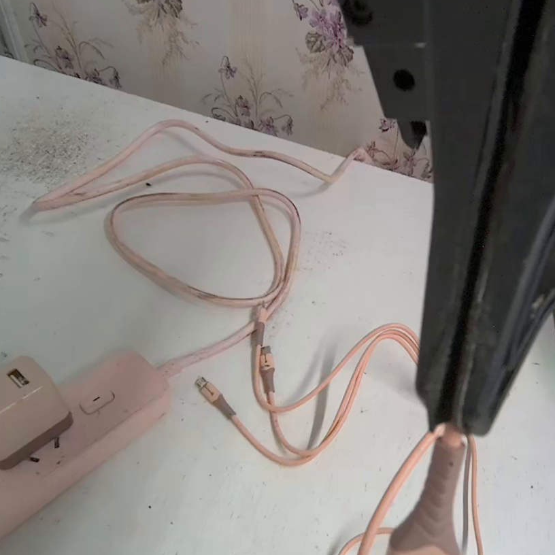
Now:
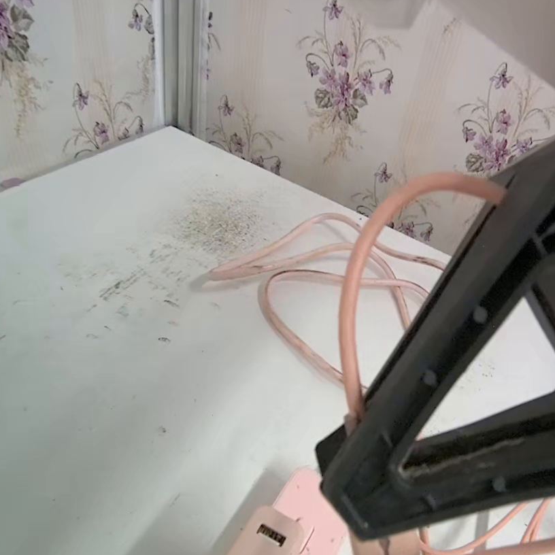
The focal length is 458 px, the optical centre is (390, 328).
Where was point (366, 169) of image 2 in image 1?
[208, 66]
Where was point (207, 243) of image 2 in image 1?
[33, 173]
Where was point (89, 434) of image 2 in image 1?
out of view
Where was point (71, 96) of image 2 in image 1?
out of view
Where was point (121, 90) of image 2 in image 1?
out of view
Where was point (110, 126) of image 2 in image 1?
out of view
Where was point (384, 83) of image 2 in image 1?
out of view
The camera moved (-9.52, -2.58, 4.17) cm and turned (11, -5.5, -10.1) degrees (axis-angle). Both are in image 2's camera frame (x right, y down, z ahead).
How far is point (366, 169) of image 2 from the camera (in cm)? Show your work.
Match in image 1: (208, 66)
Lens distortion: small, but non-square pixels can throw off triangulation
Depth ~ 63.0 cm
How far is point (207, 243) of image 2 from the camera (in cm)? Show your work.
Match in image 1: (33, 173)
Lens distortion: small, but non-square pixels can throw off triangulation
Depth ~ 44.5 cm
